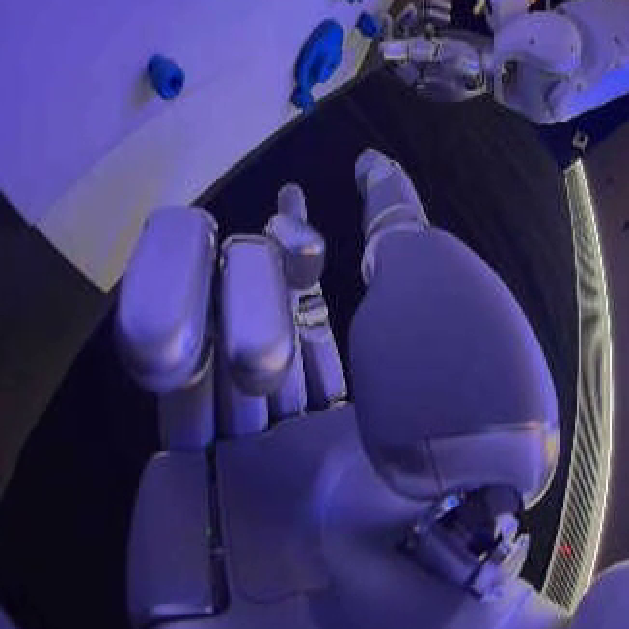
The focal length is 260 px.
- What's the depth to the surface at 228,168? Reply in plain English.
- I'd say 232 mm.
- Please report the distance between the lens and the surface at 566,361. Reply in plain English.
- Its depth is about 921 mm.
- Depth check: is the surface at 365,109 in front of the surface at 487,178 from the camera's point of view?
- Yes.
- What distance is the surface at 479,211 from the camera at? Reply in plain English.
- Somewhere near 893 mm.
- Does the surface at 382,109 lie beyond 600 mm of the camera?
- Yes.
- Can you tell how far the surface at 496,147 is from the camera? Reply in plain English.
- The depth is 1098 mm.
